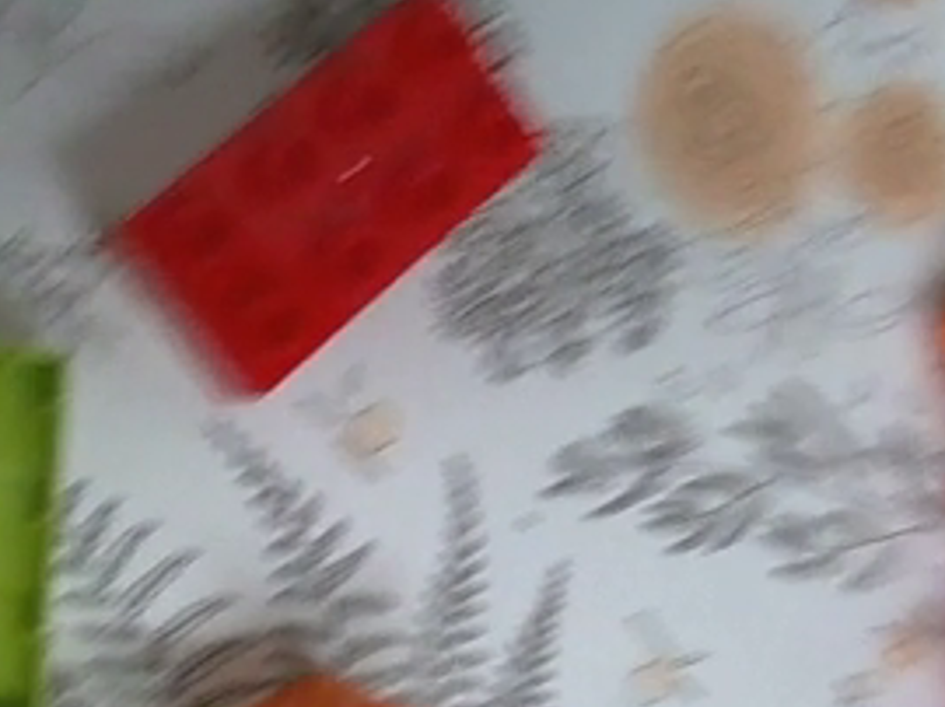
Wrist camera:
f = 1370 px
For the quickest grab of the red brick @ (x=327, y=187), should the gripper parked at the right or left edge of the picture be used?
left
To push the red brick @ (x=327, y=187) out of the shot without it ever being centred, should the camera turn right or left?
right
